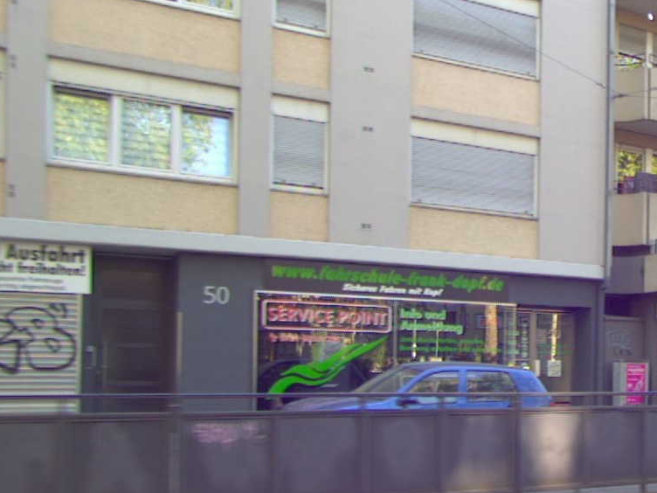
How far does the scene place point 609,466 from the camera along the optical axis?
7.71m

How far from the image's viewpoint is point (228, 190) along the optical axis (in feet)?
52.5

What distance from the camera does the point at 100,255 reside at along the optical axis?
16463mm

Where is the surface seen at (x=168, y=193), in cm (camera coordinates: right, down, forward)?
(-259, -81, 1573)

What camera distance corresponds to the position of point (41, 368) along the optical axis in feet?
49.2

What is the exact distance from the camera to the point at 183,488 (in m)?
6.51

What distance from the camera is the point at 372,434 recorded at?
6944 mm

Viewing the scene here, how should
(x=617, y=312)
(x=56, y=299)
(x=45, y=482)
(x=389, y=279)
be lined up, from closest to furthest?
(x=45, y=482), (x=56, y=299), (x=389, y=279), (x=617, y=312)

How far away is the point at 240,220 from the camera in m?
15.9

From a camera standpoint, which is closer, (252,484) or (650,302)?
(252,484)

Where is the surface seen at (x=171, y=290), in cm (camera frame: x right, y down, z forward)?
(-259, 76, 1575)

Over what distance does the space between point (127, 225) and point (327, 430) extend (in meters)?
9.21

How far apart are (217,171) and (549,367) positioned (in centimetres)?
800

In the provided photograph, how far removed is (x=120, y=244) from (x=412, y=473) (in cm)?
975

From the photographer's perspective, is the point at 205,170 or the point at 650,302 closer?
the point at 205,170

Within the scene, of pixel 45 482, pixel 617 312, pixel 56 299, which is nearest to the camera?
pixel 45 482

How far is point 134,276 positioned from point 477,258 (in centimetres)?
636

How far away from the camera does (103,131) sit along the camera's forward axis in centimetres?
1567

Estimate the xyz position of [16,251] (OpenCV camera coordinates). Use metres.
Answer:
(-4.74, 0.15, 15.05)

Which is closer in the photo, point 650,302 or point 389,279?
point 389,279

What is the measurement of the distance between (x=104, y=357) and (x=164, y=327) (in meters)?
1.13

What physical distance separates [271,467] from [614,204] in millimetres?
14002

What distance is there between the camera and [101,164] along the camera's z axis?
15547 mm
